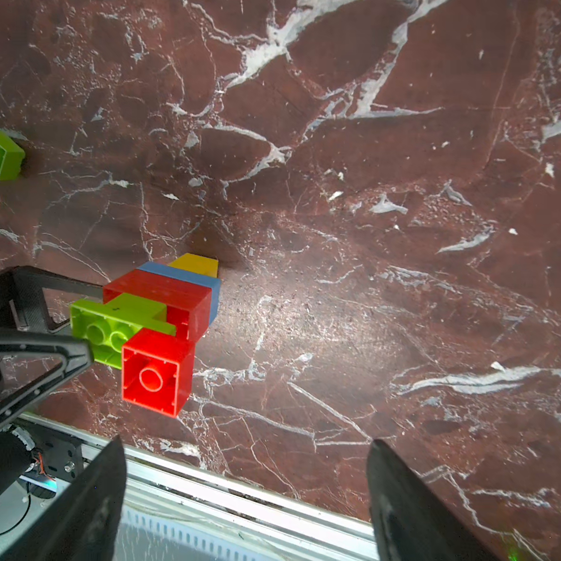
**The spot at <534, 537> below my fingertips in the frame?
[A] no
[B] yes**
B

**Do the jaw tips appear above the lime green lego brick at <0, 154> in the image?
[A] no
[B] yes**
A

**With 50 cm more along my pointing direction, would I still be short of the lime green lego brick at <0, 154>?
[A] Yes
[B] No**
B

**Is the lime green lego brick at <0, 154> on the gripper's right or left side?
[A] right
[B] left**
B

